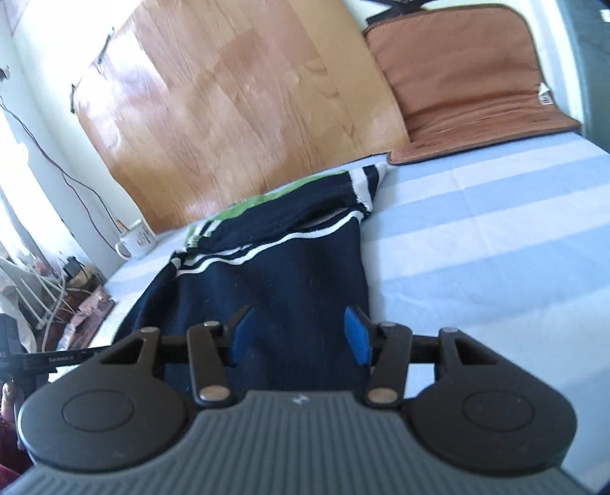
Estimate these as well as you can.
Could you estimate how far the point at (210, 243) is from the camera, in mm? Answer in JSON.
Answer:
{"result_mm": 426}
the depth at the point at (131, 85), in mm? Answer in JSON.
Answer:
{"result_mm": 480}
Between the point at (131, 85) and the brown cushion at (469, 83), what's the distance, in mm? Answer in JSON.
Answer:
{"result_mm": 674}
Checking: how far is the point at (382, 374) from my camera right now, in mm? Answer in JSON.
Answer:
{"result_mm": 64}
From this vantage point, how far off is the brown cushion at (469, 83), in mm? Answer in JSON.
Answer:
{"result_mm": 338}
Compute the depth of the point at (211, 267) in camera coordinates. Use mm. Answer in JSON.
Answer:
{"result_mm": 353}
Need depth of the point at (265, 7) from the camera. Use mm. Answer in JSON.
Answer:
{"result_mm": 348}
